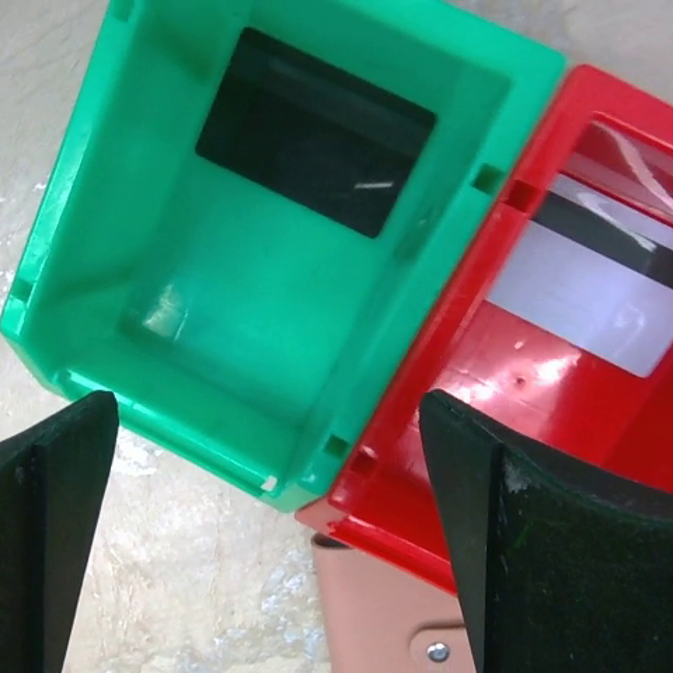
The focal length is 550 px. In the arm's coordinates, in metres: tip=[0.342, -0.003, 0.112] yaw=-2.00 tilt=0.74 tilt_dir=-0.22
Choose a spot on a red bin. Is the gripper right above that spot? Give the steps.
Red bin: at (568, 323)
Spot straight below the gripper: (309, 341)
Gap right in the picture ≈ 0.106 m
Gap up in the picture ≈ 0.010 m
Picture right, in the arm's axes = (cos(yaw), sin(yaw)) = (cos(-2.00), sin(-2.00)) = (-0.416, -0.909)
Picture up, in the arm's axes = (-sin(yaw), cos(yaw)) = (0.909, -0.416)
Move = gap right × picture right + gap up × picture up = 0.106 × (-0.416, -0.909) + 0.010 × (0.909, -0.416) = (-0.035, -0.101) m
Target = tip + move = (0.342, -0.003) + (-0.035, -0.101) = (0.307, -0.104) m
Length of the move = √((-0.035)² + (-0.101)²) = 0.107 m
Lined up (within 0.02 m)? 0.107 ≥ 0.02, so no
